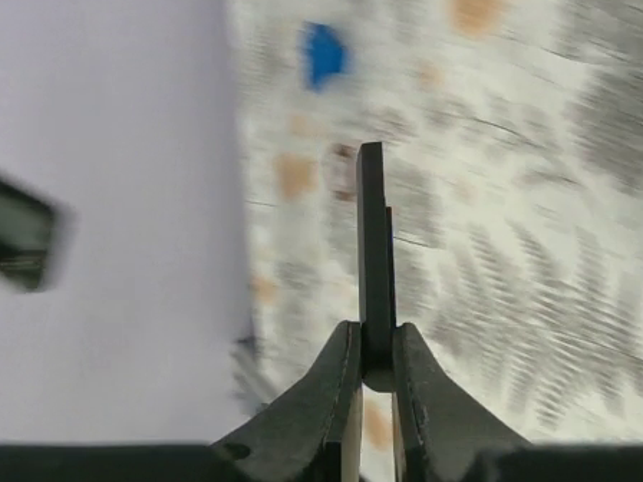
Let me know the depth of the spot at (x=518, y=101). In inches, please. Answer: Approximately 11 in.
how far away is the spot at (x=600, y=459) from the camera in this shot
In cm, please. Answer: It's roughly 3 cm from the lens.
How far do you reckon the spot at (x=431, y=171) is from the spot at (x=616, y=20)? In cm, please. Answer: Looks like 14 cm.
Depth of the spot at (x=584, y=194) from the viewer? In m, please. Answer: 0.24 m from the camera.
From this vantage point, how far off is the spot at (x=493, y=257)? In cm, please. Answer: The spot at (x=493, y=257) sits about 30 cm away.
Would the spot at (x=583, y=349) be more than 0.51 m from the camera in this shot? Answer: no
